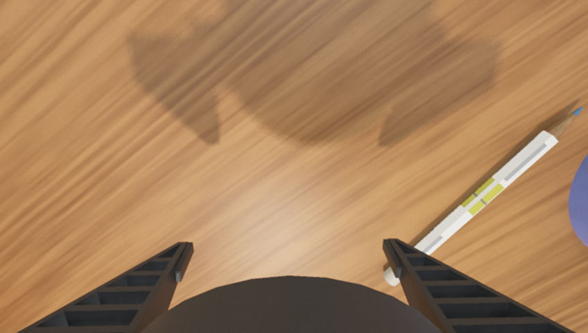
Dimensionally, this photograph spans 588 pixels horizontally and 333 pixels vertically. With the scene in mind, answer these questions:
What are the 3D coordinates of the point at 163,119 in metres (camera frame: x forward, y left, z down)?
(0.176, 0.068, -0.024)

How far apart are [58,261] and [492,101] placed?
26.0cm

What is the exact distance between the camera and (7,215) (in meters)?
0.194

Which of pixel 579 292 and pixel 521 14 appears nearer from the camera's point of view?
pixel 521 14

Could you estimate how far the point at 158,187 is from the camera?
0.617 feet

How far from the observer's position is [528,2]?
158mm

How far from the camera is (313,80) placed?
6.68 inches

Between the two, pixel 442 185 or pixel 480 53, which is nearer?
pixel 480 53

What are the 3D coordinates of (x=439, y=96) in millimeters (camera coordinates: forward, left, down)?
(172, -74, -36)

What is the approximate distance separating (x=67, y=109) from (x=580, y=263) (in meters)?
0.301

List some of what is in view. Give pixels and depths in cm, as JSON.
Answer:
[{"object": "pencil", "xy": [491, 188], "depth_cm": 17.8}]

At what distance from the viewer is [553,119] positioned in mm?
175

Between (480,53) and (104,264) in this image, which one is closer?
(480,53)

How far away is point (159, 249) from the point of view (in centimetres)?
20.0

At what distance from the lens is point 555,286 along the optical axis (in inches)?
8.11

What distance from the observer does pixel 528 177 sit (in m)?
0.185

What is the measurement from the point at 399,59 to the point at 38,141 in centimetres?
19.2
